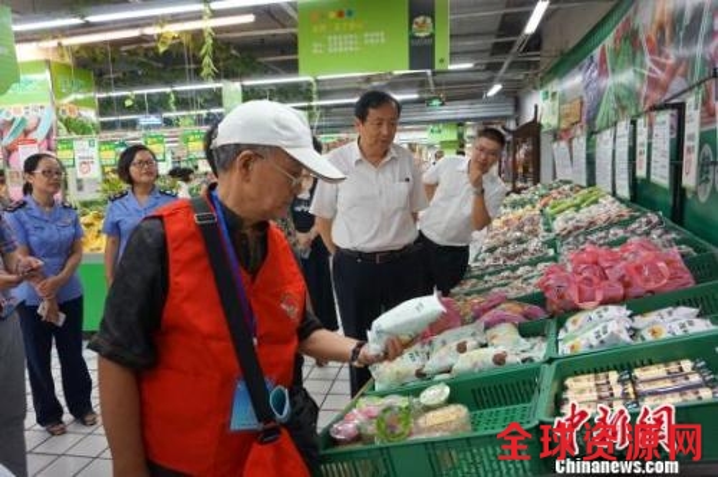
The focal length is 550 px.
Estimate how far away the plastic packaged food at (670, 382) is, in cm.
164.3
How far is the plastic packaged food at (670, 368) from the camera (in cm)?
174.2
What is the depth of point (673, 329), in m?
1.94
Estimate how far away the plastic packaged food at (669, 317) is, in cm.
208.8
